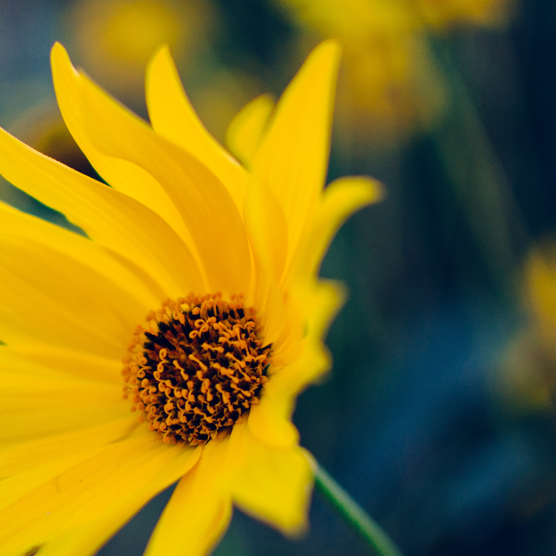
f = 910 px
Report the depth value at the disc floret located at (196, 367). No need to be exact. 10 cm.
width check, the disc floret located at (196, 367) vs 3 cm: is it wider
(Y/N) N.
